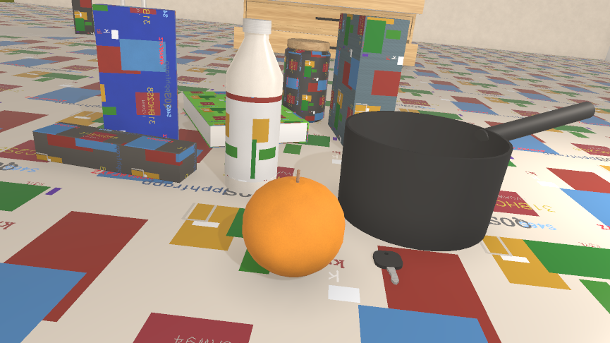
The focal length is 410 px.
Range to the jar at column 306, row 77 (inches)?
29.3 in

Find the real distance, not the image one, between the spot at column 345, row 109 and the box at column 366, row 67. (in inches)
3.5 in

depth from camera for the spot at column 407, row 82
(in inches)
54.6 in

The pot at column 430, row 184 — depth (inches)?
14.3 in

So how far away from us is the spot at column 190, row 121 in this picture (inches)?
28.4 in

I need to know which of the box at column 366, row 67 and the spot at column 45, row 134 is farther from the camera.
the box at column 366, row 67

